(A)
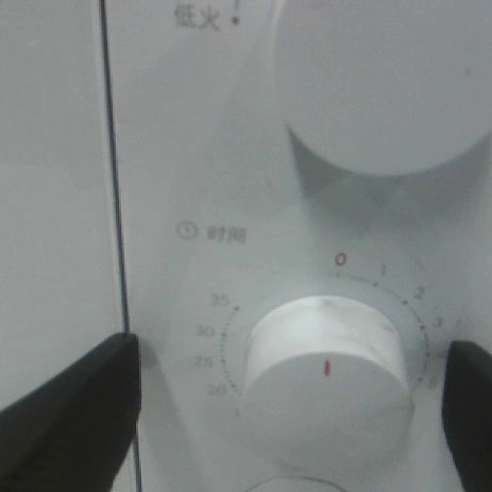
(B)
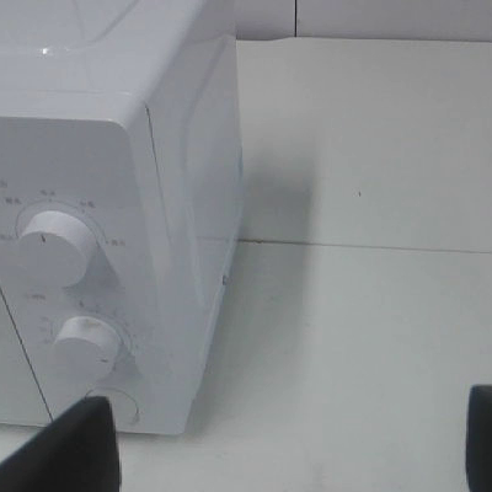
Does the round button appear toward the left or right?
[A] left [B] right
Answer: [A] left
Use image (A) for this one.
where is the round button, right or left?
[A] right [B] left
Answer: [A] right
